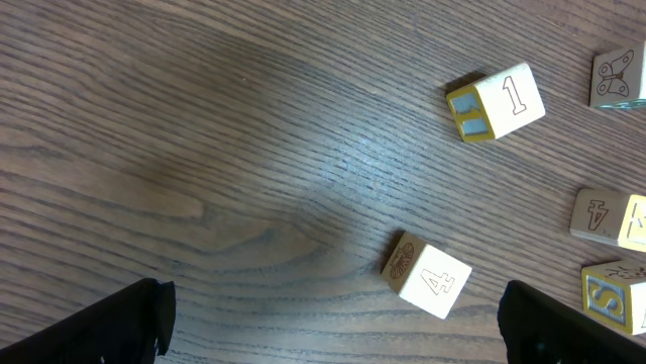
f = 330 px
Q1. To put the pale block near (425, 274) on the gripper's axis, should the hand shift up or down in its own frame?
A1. down

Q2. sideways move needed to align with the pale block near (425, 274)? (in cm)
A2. 5.1 to the right

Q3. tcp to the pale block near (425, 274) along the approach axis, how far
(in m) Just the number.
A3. 0.055

